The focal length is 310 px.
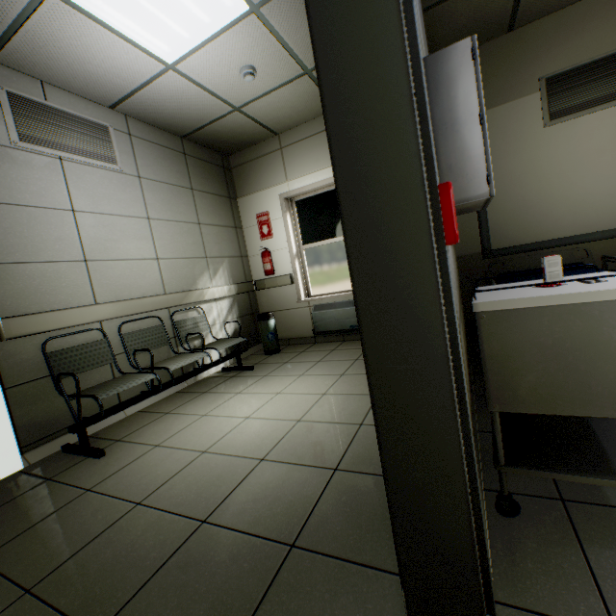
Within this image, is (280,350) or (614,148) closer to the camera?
(614,148)

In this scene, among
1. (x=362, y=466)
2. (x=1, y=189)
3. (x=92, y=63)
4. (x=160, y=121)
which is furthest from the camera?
(x=160, y=121)

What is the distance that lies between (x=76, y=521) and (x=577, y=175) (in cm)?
516

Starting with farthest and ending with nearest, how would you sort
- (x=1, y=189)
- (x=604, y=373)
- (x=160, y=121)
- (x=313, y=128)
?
(x=313, y=128), (x=160, y=121), (x=1, y=189), (x=604, y=373)

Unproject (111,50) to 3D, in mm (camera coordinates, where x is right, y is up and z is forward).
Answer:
(-1698, 2220, 2656)

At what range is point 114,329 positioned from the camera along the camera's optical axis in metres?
3.19

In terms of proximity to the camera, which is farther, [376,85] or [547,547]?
[547,547]

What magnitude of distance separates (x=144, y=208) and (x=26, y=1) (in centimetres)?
180

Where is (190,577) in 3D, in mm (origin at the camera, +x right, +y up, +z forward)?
(-462, -1058, 1207)

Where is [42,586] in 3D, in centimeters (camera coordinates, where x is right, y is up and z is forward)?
(-111, -117, 129)

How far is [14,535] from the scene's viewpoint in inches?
64.7

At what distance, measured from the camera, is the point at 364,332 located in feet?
2.60

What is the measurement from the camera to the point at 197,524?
1487 millimetres

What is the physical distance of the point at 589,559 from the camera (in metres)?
1.01

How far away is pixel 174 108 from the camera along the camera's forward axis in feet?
11.8

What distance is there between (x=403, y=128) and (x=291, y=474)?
173 cm

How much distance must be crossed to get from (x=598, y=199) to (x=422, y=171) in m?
3.95

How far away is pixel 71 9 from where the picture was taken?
2.24 meters

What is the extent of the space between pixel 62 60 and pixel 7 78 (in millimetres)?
485

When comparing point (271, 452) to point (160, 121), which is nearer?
point (271, 452)

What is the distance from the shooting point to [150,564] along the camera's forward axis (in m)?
1.30

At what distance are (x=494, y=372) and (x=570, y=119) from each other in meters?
3.73

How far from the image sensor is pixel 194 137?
433cm
